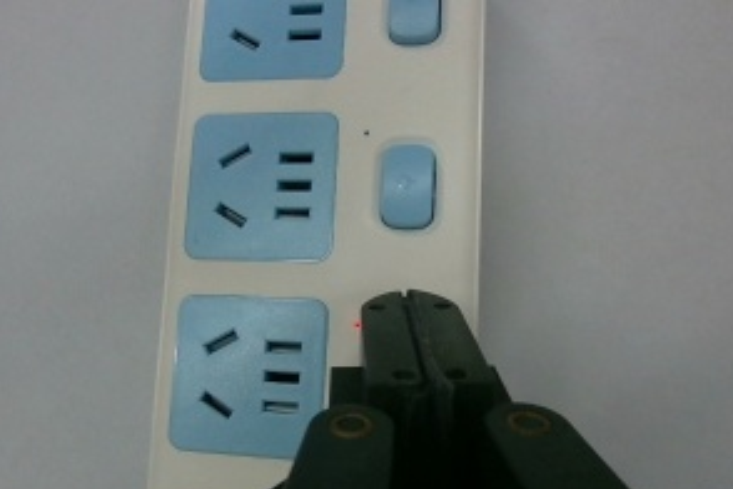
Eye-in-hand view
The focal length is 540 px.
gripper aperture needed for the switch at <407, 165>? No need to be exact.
1 cm
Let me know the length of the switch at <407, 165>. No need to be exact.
2 cm
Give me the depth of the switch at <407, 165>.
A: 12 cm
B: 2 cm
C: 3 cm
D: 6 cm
A: 12 cm
